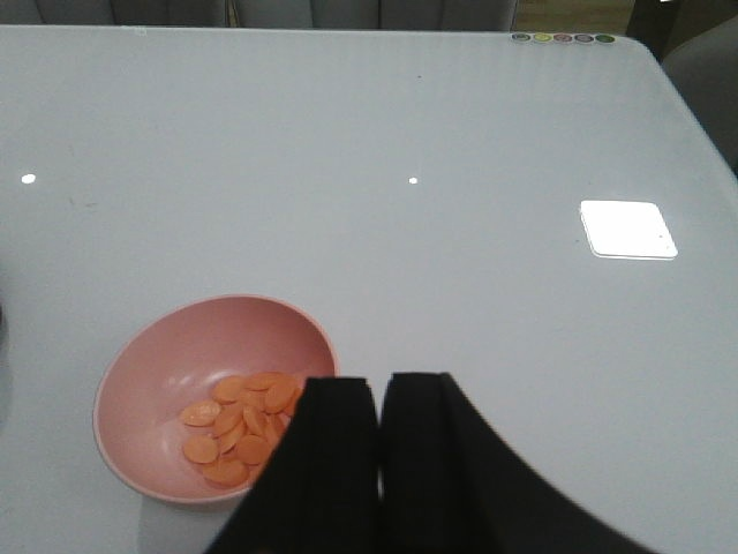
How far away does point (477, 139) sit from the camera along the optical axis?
60.7 centimetres

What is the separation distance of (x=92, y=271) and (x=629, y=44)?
2.338ft

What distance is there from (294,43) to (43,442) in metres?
0.592

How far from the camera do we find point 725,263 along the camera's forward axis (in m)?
0.473

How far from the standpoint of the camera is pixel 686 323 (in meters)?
0.428

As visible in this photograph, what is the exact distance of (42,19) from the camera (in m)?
1.048

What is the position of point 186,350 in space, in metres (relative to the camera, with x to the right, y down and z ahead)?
(-0.118, 0.057, 0.374)

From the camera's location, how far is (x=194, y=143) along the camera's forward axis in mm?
603

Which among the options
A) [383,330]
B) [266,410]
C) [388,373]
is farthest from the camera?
[383,330]

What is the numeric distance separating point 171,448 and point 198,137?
365 mm

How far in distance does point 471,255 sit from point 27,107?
1.764ft

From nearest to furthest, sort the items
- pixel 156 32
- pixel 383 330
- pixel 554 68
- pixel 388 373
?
pixel 388 373, pixel 383 330, pixel 554 68, pixel 156 32

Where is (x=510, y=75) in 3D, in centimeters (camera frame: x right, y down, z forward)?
(17.8, -23.2, 70.4)

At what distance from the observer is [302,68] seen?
0.722m

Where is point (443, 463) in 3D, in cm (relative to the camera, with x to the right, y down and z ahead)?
(1.2, 3.1, 9.0)

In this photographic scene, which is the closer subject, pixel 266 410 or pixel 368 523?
pixel 368 523

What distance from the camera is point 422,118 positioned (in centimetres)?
63.8

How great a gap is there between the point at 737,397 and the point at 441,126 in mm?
380

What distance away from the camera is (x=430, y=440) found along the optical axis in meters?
0.095

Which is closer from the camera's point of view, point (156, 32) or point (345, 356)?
point (345, 356)

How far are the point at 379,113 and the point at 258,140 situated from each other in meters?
0.141

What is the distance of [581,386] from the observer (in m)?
0.390

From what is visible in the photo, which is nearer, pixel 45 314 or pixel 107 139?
pixel 45 314
